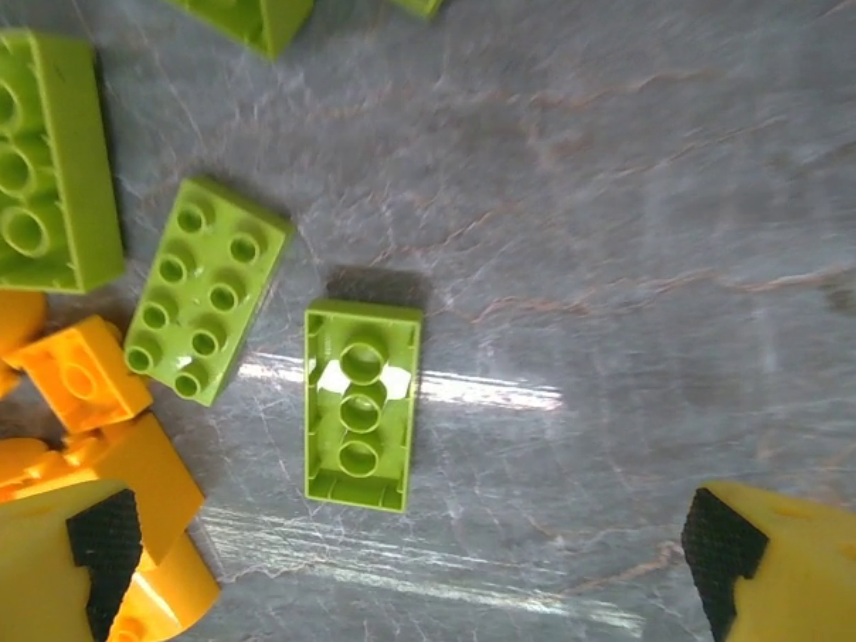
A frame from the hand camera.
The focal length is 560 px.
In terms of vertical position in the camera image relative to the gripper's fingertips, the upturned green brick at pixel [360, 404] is further up.
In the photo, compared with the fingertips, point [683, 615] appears lower.
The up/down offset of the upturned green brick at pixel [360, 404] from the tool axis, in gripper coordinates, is 29 millimetres down.
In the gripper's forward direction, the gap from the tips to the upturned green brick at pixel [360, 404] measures 66 millimetres.
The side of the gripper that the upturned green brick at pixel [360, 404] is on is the left.
